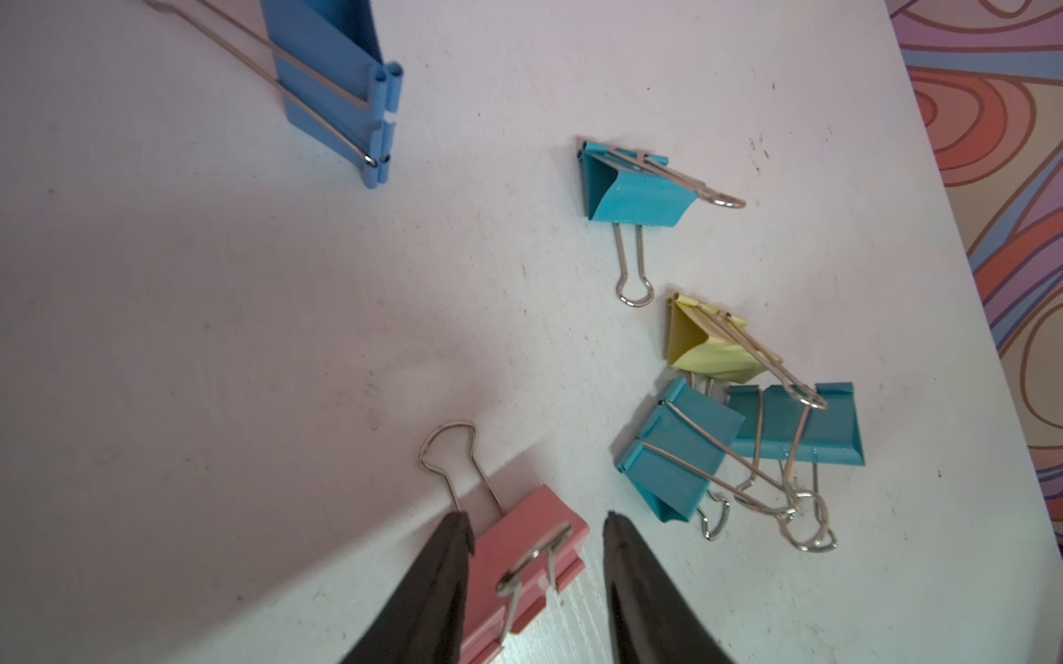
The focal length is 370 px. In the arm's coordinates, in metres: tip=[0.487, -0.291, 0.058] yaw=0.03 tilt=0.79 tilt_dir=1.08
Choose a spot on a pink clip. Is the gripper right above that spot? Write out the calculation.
Pink clip: pixel (517, 568)
Where the gripper would land: (480, 500)
Error right in the picture ≈ 0.003 m
Error up in the picture ≈ -0.013 m
Picture right, in the arm's axes = (cos(yaw), sin(yaw)) = (cos(0.03), sin(0.03)) = (1.000, 0.030)
Picture up, in the arm's axes = (-sin(yaw), cos(yaw)) = (-0.030, 1.000)
Move = error right * picture right + error up * picture up = 0.003 * (1.000, 0.030) + (-0.013) * (-0.030, 1.000) = (0.003, -0.013) m
New position = tip + move = (0.487, -0.291) + (0.003, -0.013) = (0.490, -0.304) m
Distance to move = sqrt(0.003^2 + (-0.013)^2) = 0.013 m
Lined up (within 0.02 m)? 0.013 < 0.02, so yes
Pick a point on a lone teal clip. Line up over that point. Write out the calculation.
Lone teal clip: pixel (636, 192)
Where the gripper would land: (480, 500)
Error right in the picture ≈ 0.056 m
Error up in the picture ≈ 0.112 m
Picture right, in the arm's axes = (cos(yaw), sin(yaw)) = (cos(0.03), sin(0.03)) = (1.000, 0.030)
Picture up, in the arm's axes = (-sin(yaw), cos(yaw)) = (-0.030, 1.000)
Move = error right * picture right + error up * picture up = 0.056 * (1.000, 0.030) + 0.112 * (-0.030, 1.000) = (0.053, 0.114) m
New position = tip + move = (0.487, -0.291) + (0.053, 0.114) = (0.540, -0.177) m
Distance to move = sqrt(0.053^2 + 0.114^2) = 0.126 m
Lined up already (within 0.02 m)? 0.126 >= 0.02, so no
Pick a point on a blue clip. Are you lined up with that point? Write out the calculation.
Blue clip: pixel (326, 73)
Where the gripper would land: (480, 500)
Error right in the picture ≈ -0.057 m
Error up in the picture ≈ 0.107 m
Picture right, in the arm's axes = (cos(yaw), sin(yaw)) = (cos(0.03), sin(0.03)) = (1.000, 0.030)
Picture up, in the arm's axes = (-sin(yaw), cos(yaw)) = (-0.030, 1.000)
Move = error right * picture right + error up * picture up = -0.057 * (1.000, 0.030) + 0.107 * (-0.030, 1.000) = (-0.060, 0.105) m
New position = tip + move = (0.487, -0.291) + (-0.060, 0.105) = (0.427, -0.186) m
Distance to move = sqrt((-0.060)^2 + 0.105^2) = 0.121 m
Lined up (within 0.02 m)? 0.121 >= 0.02, so no
